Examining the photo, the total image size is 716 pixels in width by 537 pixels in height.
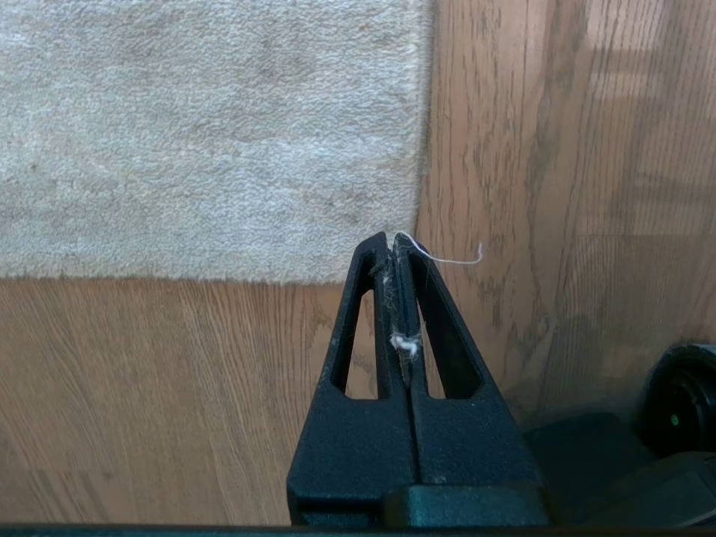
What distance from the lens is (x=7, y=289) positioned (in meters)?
0.503

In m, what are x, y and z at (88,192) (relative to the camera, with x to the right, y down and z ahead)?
(-0.247, -0.070, 0.436)

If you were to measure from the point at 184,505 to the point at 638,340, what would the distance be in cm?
59.0

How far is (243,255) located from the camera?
44.5 cm

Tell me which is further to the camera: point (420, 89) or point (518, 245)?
point (518, 245)

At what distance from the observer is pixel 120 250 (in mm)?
459

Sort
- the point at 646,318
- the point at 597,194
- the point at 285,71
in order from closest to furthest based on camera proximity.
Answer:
the point at 285,71
the point at 597,194
the point at 646,318

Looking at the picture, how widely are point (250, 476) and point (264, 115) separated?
447 mm

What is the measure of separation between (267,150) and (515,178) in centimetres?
21.9

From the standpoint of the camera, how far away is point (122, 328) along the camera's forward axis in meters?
0.514

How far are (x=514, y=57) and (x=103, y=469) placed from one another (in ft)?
2.176

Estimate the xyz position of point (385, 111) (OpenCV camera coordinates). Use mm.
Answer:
(22, -128, 396)

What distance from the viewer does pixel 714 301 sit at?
478 mm

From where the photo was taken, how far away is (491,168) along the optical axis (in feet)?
1.403

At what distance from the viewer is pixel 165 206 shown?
43.7 cm

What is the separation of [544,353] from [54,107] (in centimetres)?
51.9

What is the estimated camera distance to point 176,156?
41.8 cm

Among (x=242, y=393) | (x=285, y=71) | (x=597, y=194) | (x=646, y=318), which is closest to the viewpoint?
(x=285, y=71)

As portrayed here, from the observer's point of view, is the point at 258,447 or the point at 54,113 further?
the point at 258,447

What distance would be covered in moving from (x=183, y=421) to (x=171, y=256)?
0.743 ft

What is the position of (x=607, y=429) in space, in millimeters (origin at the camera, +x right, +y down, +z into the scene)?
(244, 157, 471)

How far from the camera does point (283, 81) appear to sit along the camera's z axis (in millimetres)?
389

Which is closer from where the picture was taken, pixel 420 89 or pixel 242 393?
pixel 420 89
